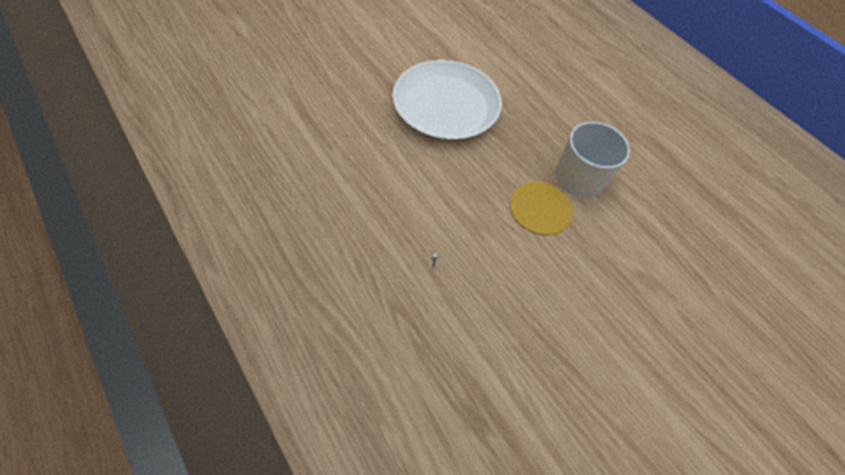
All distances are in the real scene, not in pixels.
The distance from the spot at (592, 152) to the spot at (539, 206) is 14.9 centimetres.
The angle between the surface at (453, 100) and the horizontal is 0°.
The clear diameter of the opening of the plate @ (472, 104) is 19.0 centimetres.
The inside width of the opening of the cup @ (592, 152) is 9.0 centimetres.
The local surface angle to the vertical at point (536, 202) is 90°.
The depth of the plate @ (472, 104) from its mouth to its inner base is 1.9 centimetres.
